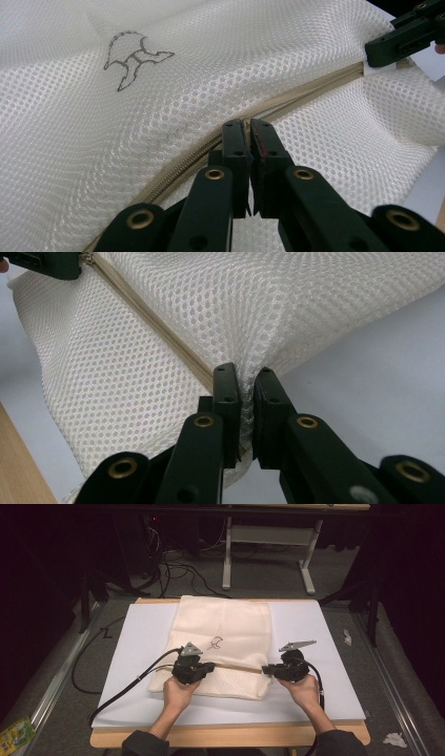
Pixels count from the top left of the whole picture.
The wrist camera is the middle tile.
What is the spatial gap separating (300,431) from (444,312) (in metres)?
0.183

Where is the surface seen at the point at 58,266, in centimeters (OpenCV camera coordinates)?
(-11.1, -7.5, 15.9)

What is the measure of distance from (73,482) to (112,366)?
10.5 centimetres

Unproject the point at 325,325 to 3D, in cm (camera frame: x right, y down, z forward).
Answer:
(4.5, -2.3, 10.5)

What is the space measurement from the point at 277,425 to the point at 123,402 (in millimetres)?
92

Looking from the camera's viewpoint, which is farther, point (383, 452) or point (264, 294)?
point (383, 452)

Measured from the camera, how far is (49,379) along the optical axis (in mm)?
166

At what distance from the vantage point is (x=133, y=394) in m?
0.133

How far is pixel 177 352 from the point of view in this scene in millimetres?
134

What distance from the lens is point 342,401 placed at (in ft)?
0.535

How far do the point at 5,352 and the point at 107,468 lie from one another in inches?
12.00

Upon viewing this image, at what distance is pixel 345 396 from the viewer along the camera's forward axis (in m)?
0.164

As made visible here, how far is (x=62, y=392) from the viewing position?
0.151 m

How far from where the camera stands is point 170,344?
0.137 metres

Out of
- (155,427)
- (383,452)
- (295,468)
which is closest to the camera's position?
(295,468)

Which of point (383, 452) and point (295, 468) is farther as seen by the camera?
point (383, 452)

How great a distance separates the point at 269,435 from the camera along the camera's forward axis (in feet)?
0.254
